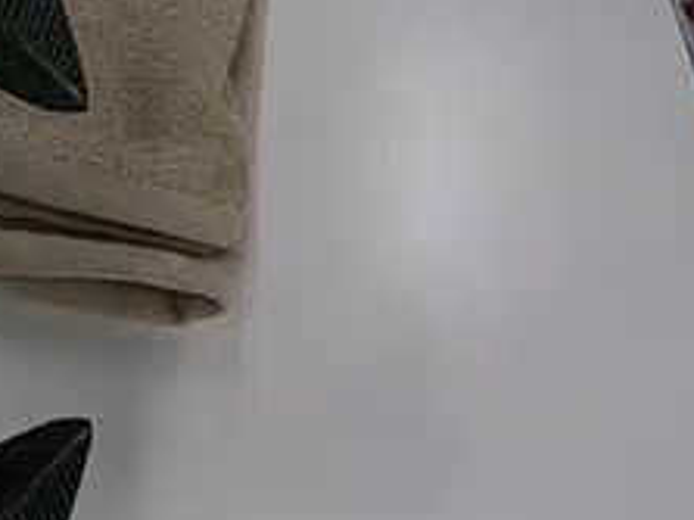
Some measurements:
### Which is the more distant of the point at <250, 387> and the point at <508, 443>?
the point at <508, 443>

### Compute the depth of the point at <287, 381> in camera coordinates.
about 25.8 centimetres

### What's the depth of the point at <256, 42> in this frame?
about 29.0 centimetres

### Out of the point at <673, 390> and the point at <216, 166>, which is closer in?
the point at <216, 166>

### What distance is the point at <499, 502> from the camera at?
about 28.1 centimetres

